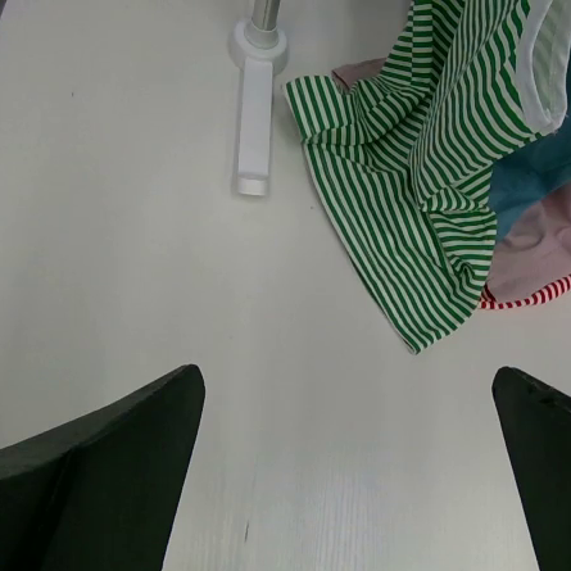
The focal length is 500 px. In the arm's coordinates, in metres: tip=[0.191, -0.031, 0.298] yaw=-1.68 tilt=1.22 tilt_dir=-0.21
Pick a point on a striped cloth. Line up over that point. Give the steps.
Striped cloth: pixel (400, 148)
Where the gripper would land: (261, 447)
Offset right in the image: about 0.118 m
Offset up in the image: about 0.302 m
Image right, in the arm's axes = (cos(yaw), sin(yaw)) = (cos(-1.68), sin(-1.68)) = (-0.109, -0.994)
Image up, in the arm's axes = (-sin(yaw), cos(yaw)) = (0.994, -0.109)
Move = offset right * image right + offset up * image up = 0.118 * (-0.109, -0.994) + 0.302 * (0.994, -0.109) = (0.287, -0.150) m
Target = tip + move = (0.191, -0.031) + (0.287, -0.150) = (0.478, -0.181) m
Length of the move = sqrt(0.287^2 + (-0.150)^2) = 0.324 m
Lined up to begin with (within 0.02 m)? 0.324 >= 0.02, so no
